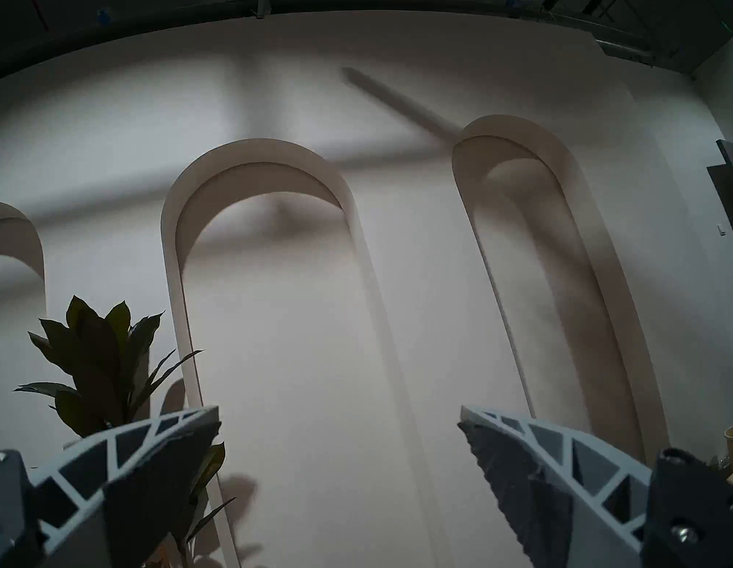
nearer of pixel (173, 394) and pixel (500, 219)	pixel (173, 394)
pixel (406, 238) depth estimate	1.5 m
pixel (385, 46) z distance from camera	1.8 m
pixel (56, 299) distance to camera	1.2 m
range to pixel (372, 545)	1.3 m
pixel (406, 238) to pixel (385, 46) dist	1.1 m
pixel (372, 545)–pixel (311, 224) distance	1.4 m
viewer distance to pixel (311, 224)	1.7 m
